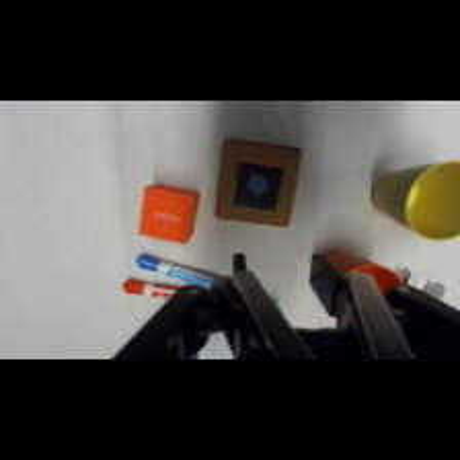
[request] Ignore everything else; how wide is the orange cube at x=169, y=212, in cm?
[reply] approximately 5.7 cm
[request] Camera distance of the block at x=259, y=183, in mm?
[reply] approximately 287 mm
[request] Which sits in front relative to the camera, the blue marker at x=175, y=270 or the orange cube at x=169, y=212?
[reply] the orange cube
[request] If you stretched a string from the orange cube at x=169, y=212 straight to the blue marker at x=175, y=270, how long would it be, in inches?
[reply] approximately 3.7 in
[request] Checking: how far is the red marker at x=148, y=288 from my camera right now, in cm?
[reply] approximately 34.4 cm
